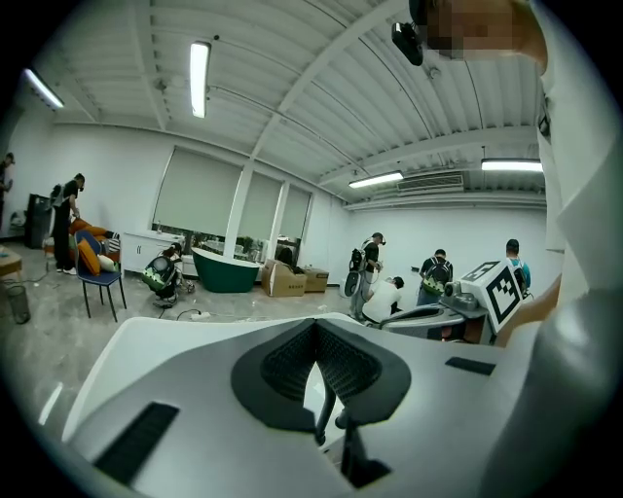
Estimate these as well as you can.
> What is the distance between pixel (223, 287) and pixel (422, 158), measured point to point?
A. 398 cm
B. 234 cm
A. 398 cm
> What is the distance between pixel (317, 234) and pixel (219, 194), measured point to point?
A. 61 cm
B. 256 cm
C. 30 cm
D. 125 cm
B. 256 cm
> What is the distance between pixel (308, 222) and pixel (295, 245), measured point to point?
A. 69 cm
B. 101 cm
A. 69 cm
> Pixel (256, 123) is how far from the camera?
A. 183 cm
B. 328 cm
A. 183 cm
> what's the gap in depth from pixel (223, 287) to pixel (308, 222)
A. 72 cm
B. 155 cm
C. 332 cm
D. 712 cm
B. 155 cm
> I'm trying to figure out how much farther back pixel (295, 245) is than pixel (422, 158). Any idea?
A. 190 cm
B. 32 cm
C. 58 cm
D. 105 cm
A. 190 cm
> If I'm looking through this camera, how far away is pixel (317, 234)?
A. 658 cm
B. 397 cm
B. 397 cm
